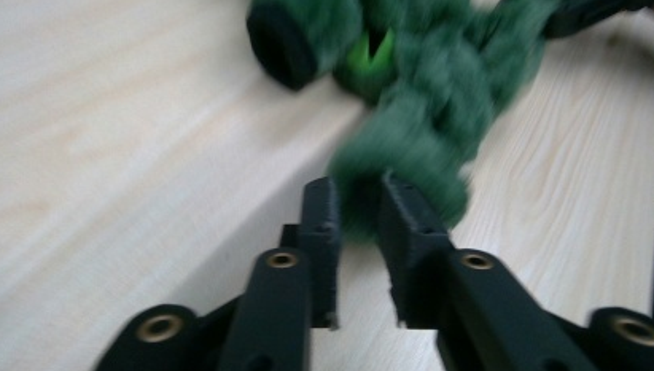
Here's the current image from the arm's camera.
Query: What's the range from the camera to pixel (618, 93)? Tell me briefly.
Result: Depth: 25.4 centimeters.
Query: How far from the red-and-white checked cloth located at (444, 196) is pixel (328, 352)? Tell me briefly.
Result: I don't see any red-and-white checked cloth in this image.
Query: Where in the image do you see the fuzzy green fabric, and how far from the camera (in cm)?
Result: (420, 113), 14.7 centimeters
